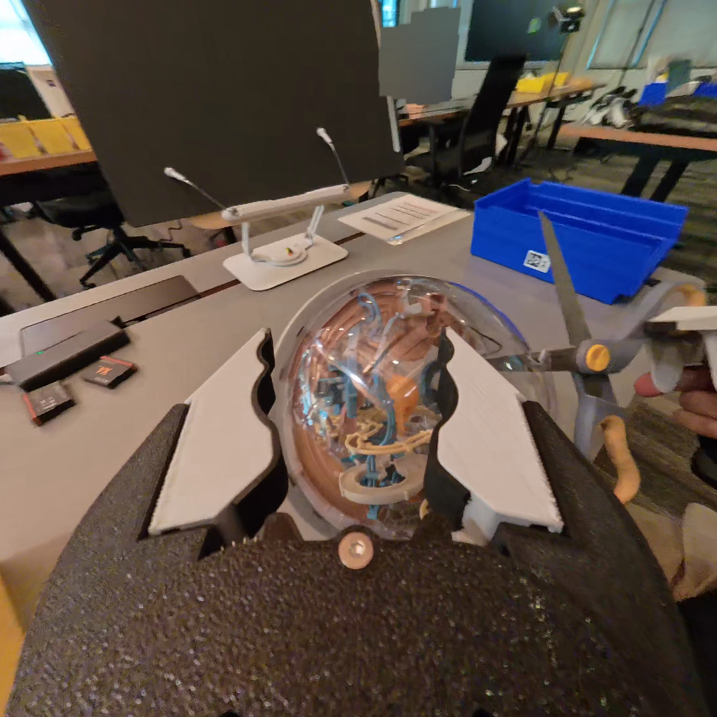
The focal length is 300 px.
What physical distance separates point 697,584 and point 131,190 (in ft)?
2.507

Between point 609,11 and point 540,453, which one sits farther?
point 609,11

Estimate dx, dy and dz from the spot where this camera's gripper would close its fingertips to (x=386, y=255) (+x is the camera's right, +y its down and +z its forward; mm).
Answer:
(59, -204, 488)

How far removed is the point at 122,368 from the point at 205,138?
1.101ft

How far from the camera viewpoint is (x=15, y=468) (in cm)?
31.5

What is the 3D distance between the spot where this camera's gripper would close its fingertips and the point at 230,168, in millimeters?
433

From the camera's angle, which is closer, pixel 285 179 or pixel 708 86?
pixel 285 179

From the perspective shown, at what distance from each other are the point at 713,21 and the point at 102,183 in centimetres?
705.4

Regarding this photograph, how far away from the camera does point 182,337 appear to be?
0.463m

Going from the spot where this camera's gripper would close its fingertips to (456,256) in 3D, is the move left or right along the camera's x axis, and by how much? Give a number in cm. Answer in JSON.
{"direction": "right", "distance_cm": 20.4}

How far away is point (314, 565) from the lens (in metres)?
0.050

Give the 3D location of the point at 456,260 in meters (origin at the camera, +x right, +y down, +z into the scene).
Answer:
(0.200, -0.201, 0.617)

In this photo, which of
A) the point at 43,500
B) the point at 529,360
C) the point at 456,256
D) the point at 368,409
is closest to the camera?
the point at 368,409

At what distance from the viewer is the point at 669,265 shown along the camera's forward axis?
6.501 feet

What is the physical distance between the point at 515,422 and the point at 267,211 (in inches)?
19.43

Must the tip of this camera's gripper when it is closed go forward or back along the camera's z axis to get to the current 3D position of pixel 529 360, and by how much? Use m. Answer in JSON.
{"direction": "forward", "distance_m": 0.034}

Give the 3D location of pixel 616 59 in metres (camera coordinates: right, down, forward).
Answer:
(3.958, -4.582, 4.611)

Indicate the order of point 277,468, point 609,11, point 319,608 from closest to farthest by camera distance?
point 319,608 < point 277,468 < point 609,11

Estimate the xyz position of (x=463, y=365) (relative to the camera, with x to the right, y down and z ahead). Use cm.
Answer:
(3.7, 0.2, 10.5)

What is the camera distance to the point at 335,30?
0.456 m

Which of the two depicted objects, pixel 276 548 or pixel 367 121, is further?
pixel 367 121

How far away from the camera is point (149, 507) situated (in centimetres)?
6.2

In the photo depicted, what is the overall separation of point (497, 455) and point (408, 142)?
3188 millimetres

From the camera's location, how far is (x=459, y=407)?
0.288ft

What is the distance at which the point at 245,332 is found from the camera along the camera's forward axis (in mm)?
466

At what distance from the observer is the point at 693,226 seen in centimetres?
240.4

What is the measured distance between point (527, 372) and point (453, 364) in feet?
0.343
